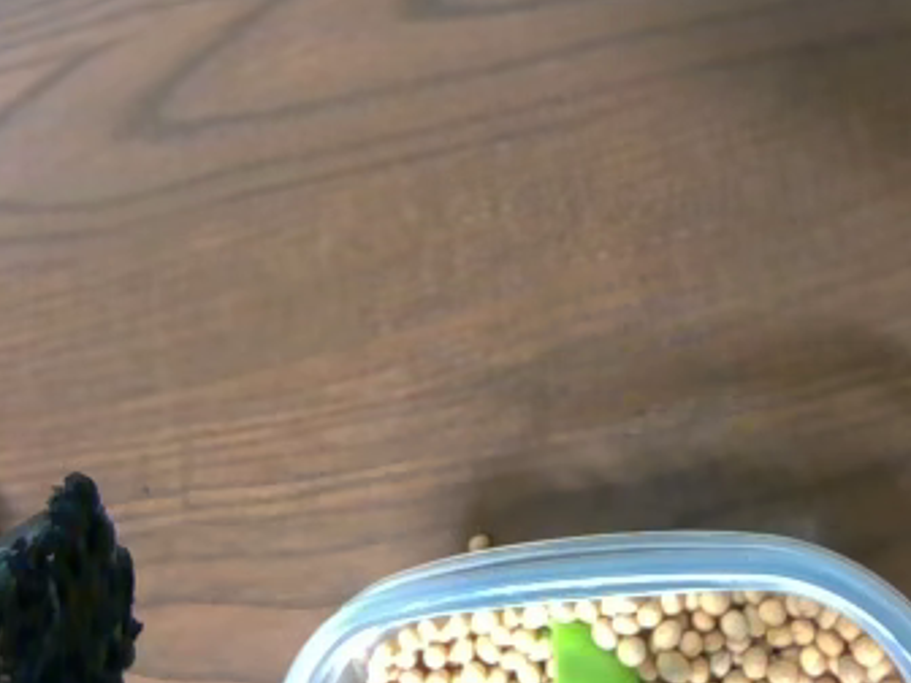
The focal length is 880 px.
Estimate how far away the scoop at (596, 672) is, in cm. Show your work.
Actual size: about 1.9 cm
Edges: (556, 675), (632, 670)
Size in pixels = sqrt((632 - 556)^2 + (675 - 670)^2) = 76 px
Distance from the camera = focal length * actual size / size in pixels = 880 * 1.9 / 76 = 22.0 cm
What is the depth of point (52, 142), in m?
0.39
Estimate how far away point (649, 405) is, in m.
0.27
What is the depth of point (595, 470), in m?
0.27
